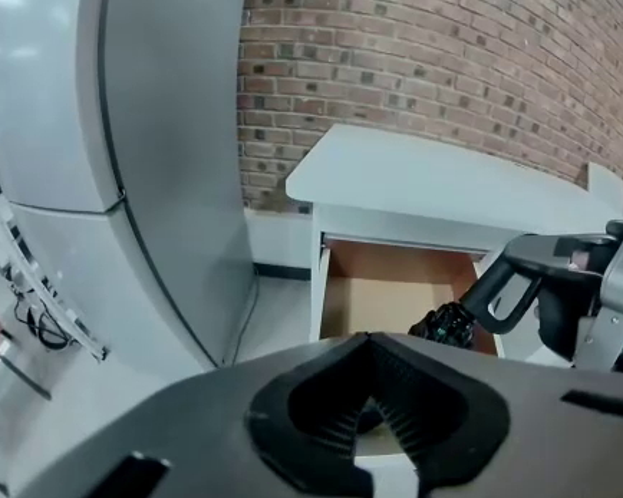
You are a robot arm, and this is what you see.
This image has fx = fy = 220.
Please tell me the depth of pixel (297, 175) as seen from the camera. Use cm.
24.9

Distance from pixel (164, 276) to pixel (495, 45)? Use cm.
121.2

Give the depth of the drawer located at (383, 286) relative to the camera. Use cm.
43.3

